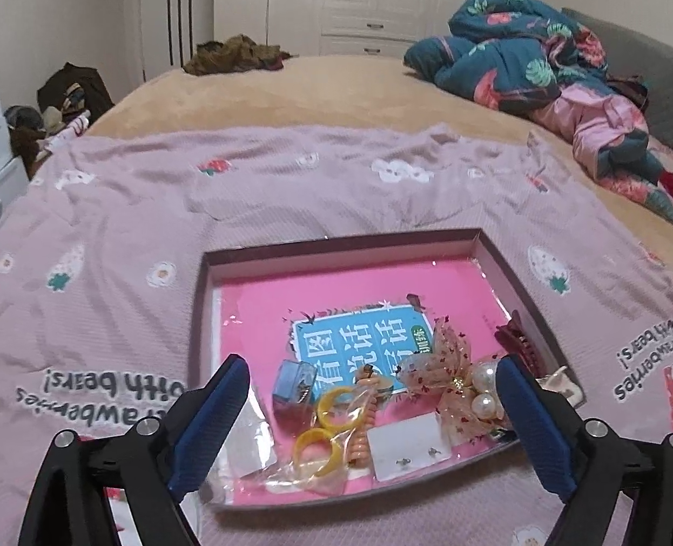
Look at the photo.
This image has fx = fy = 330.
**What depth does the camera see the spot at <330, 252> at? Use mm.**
That's 333 mm.

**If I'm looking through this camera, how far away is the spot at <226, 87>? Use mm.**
Depth: 885 mm.

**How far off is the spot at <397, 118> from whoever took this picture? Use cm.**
Estimated at 70.9 cm.

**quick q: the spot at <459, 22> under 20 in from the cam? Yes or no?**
no

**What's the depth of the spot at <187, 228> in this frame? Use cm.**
I'd say 36.9 cm.

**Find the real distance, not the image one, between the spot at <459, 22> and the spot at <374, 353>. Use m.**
Approximately 1.322 m.

